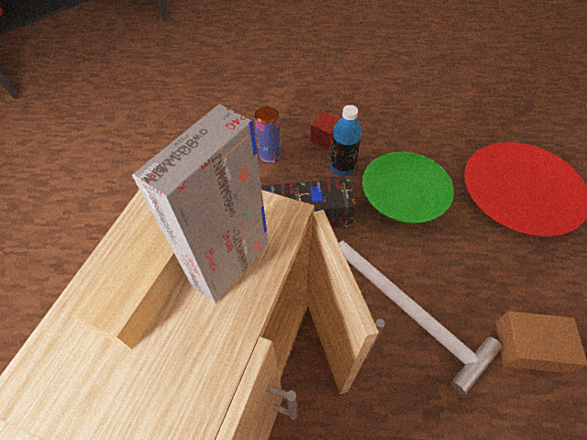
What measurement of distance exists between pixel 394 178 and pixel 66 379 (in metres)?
0.743

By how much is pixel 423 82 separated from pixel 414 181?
1.205 ft

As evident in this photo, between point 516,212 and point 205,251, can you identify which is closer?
point 205,251

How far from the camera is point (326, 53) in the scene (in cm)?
119.4

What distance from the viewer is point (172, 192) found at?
26.9cm

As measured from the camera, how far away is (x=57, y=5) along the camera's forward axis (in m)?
1.344

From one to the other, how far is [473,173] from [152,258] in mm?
764

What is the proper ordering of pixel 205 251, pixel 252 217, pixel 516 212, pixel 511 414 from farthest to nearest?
pixel 516 212
pixel 511 414
pixel 252 217
pixel 205 251

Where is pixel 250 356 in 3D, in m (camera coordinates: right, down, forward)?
(-0.043, 0.136, 0.396)

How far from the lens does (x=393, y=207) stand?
87.1 centimetres

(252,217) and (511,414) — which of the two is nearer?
(252,217)

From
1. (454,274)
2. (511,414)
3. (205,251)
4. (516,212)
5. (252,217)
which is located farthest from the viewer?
(516,212)

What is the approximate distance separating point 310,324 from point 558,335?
414 mm

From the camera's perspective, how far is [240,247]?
403 mm

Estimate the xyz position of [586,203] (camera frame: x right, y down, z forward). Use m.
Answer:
(0.633, -0.037, 0.857)

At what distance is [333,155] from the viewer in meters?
0.895

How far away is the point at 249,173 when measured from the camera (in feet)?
1.123

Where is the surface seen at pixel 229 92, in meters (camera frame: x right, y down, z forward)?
(-0.177, -0.355, 1.101)

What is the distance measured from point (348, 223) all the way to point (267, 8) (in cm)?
90.0

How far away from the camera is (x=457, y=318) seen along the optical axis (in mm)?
735

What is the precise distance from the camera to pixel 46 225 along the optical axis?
861mm

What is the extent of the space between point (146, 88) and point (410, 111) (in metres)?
0.730
